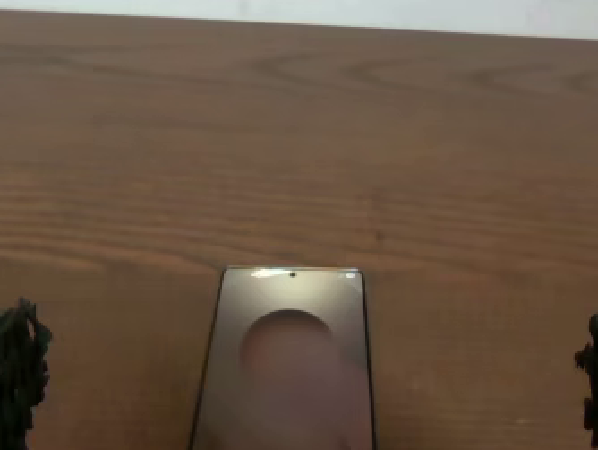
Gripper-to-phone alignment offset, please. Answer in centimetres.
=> left: 1.8 cm, down: 14.9 cm
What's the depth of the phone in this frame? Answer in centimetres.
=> 25.7 cm
